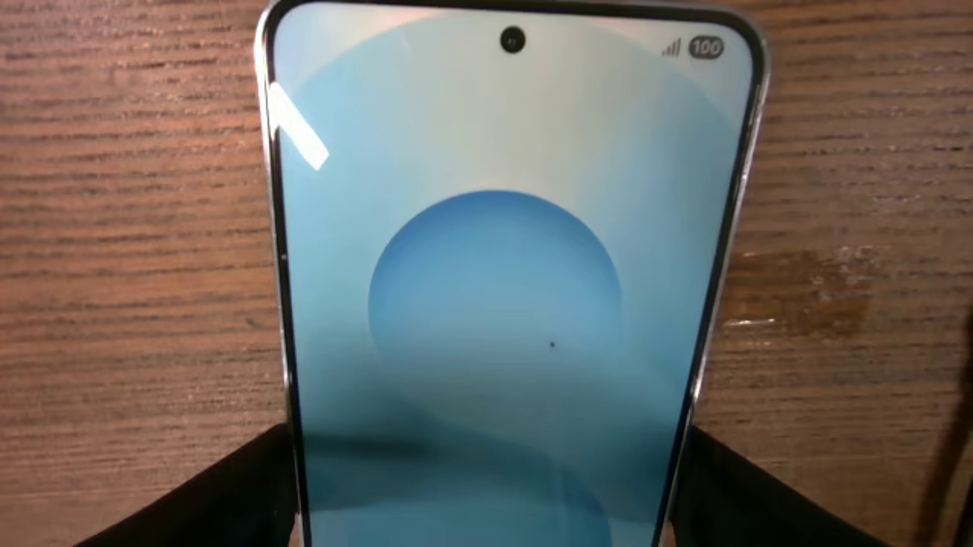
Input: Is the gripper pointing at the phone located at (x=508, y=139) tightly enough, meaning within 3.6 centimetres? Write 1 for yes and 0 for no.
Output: 0
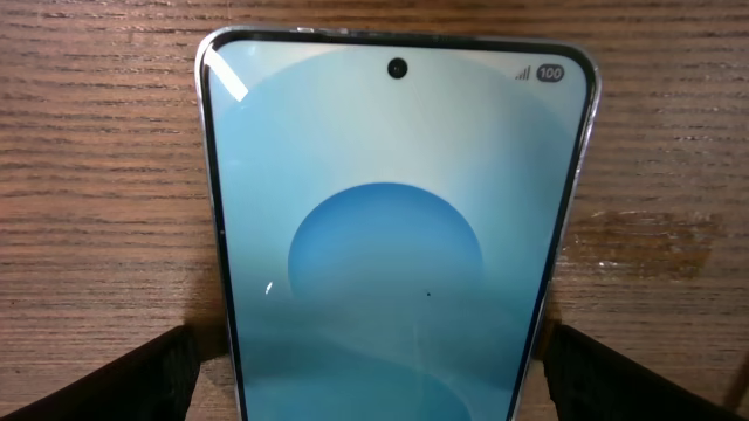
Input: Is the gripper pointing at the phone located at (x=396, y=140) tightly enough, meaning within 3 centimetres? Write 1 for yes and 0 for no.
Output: 0
